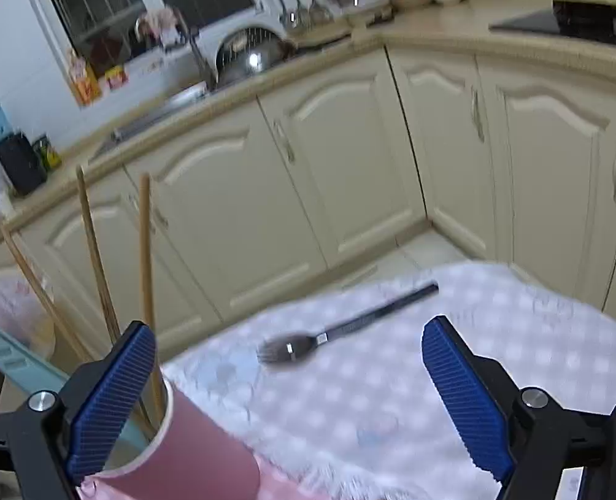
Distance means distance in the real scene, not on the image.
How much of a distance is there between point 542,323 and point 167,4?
5.622ft

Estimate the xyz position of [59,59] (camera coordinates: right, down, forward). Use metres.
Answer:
(-1.037, -0.779, 1.180)

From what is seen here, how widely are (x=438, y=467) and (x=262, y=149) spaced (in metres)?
1.005

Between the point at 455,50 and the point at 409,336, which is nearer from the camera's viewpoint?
the point at 409,336

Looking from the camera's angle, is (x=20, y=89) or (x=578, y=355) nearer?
(x=578, y=355)

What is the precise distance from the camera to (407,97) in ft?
3.563

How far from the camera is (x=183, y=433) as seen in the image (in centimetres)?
18.4

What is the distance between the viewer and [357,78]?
1.066m

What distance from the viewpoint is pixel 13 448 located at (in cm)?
5.1

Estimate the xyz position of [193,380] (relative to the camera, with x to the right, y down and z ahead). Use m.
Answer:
(-0.107, 0.126, 0.335)

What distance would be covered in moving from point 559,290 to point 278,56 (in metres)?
1.066

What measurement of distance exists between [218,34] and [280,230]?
2.994 feet

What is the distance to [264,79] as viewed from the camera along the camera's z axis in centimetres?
99.0

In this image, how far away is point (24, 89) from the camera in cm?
115.3

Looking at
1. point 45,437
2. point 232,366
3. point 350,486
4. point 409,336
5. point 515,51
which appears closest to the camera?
point 45,437

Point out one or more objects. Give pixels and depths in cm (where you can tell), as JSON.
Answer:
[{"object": "white cloth", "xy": [614, 363]}, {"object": "fork", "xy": [336, 333], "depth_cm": 32.8}]

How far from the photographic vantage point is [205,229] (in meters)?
1.149

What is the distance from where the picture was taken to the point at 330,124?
1113 mm
